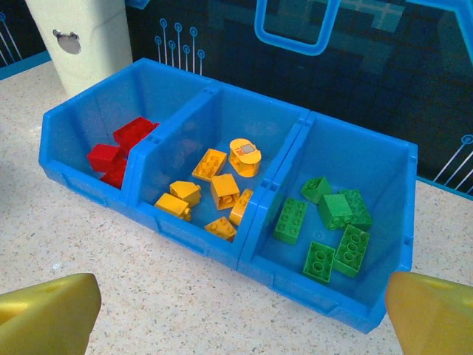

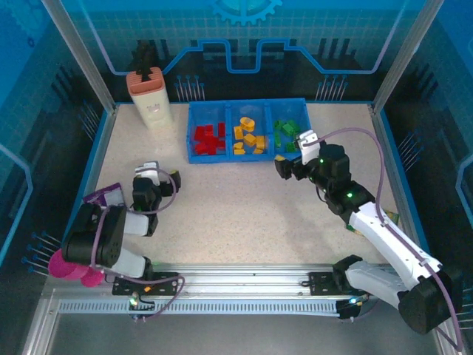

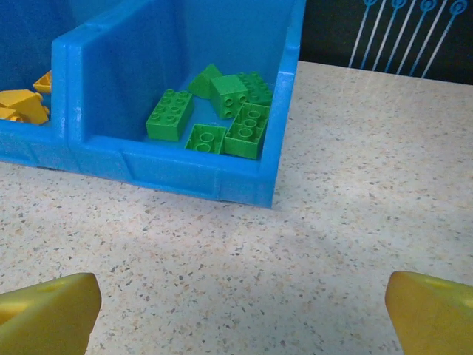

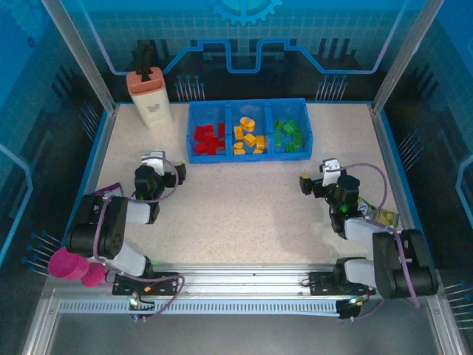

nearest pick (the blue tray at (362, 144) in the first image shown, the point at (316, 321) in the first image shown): the point at (316, 321) in the first image shown
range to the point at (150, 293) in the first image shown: 33.8 cm
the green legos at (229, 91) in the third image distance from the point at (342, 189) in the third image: 15.1 cm
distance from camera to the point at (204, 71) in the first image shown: 61.6 cm
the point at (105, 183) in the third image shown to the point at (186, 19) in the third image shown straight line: 21.7 cm
